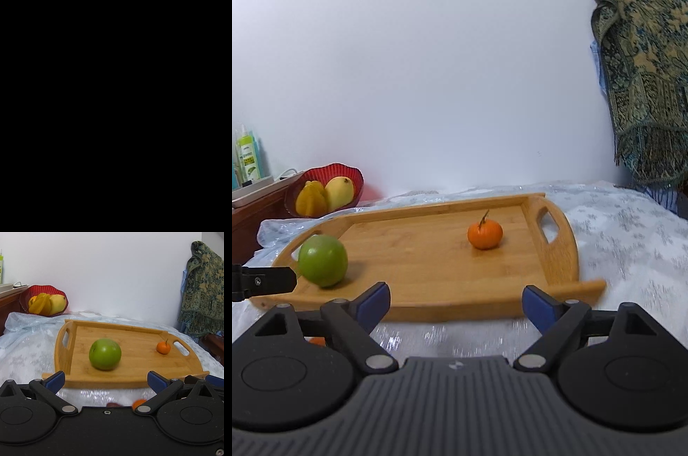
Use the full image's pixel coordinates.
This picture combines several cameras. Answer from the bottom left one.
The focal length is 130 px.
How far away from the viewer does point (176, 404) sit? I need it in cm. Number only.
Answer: 6.1
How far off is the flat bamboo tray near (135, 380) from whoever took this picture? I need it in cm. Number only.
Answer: 21.0
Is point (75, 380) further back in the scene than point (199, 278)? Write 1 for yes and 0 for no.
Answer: 0
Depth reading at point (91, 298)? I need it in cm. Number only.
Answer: 65.3
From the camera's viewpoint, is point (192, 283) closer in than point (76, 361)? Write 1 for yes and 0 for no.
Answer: 0
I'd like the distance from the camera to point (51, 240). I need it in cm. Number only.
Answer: 43.9
